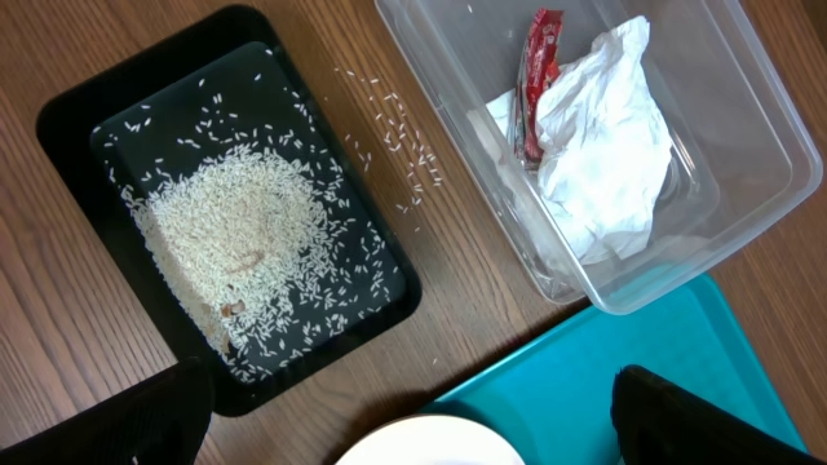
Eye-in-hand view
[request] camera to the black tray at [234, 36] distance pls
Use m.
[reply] about 0.333 metres
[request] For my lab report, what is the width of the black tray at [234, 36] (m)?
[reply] about 0.194 metres
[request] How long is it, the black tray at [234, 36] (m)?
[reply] about 0.275 metres
